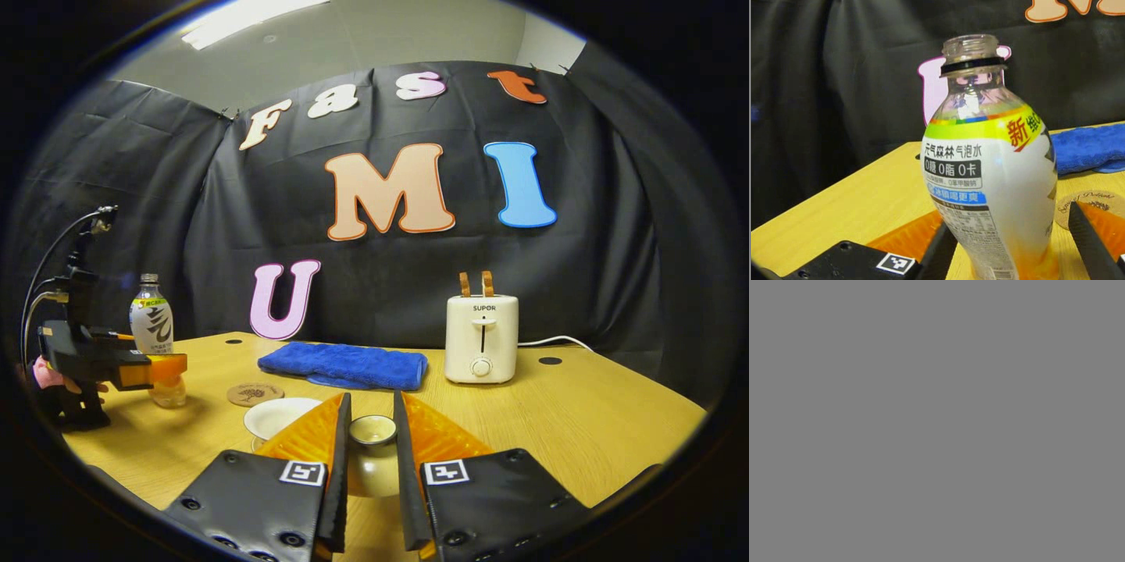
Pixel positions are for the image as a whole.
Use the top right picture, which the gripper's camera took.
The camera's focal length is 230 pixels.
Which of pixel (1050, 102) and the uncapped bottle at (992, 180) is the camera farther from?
Pixel (1050, 102).
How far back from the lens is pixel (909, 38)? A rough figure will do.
0.64 metres.
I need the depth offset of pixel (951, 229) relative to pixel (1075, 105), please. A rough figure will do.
-0.39 metres.
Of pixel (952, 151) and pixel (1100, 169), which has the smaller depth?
Pixel (952, 151).
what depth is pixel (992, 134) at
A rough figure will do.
0.08 metres.
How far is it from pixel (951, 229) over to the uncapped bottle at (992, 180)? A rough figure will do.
0.05 metres.
